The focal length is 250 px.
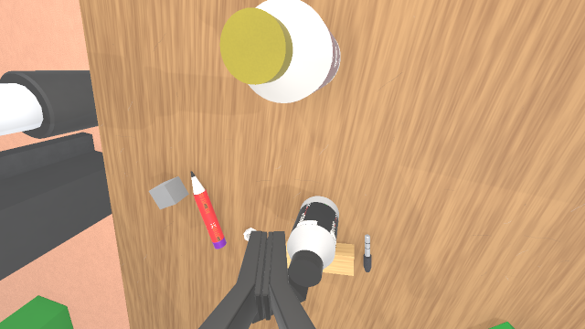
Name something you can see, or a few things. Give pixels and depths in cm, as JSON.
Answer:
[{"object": "marker", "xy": [207, 213], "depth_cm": 33.2}, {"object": "nut", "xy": [248, 232], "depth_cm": 33.7}, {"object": "plug", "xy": [367, 254], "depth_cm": 30.6}, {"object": "block", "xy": [169, 193], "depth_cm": 31.8}, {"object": "bottle", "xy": [313, 240], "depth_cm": 23.2}]

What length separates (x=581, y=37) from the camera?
0.199m

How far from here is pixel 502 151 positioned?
0.788ft

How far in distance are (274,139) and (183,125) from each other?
11.9 centimetres

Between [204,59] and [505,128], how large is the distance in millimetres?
310

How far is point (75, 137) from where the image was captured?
1.379 metres

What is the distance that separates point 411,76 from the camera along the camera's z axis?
23.5 centimetres

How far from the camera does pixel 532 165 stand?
0.239 metres

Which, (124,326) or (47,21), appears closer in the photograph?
(47,21)

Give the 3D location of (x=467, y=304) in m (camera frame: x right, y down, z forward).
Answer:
(0.216, 0.173, 0.308)

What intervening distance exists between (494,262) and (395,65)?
247 mm

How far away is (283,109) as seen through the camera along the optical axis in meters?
0.274

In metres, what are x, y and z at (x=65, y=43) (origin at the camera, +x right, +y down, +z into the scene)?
(-1.171, -0.624, 1.287)

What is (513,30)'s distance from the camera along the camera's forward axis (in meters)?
0.207

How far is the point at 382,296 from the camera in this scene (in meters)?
0.334

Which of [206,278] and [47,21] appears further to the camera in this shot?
[47,21]

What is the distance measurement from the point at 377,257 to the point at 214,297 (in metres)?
0.276

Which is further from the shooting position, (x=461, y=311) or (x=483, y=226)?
(x=461, y=311)
